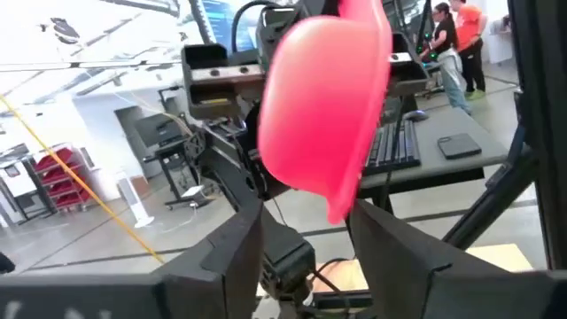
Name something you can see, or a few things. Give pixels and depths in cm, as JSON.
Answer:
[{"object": "bowl", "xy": [324, 97], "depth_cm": 8.1}]

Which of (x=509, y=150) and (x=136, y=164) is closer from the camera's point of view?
(x=509, y=150)

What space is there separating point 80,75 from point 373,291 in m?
5.927

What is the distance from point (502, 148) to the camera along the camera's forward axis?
66.9cm

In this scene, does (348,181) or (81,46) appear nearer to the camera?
(348,181)

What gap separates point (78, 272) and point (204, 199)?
1.687 meters

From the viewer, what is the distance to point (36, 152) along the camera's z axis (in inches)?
204.10

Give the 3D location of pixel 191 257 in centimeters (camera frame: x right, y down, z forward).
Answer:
(-2.0, 2.1, 6.2)

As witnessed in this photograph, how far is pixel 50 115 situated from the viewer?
4.815 metres

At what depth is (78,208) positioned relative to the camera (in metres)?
5.818

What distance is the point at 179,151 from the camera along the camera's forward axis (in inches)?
171.74

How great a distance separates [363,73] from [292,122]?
0.024 meters

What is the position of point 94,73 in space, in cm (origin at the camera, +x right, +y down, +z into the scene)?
(-317.3, -147.6, 470.6)

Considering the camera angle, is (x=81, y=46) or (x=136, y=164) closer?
(x=81, y=46)

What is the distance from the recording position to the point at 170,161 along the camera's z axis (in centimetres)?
448.2

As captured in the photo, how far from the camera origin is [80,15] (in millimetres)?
4010

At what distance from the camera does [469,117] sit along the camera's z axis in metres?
0.951

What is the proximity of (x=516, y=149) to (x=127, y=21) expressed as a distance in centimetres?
541.4
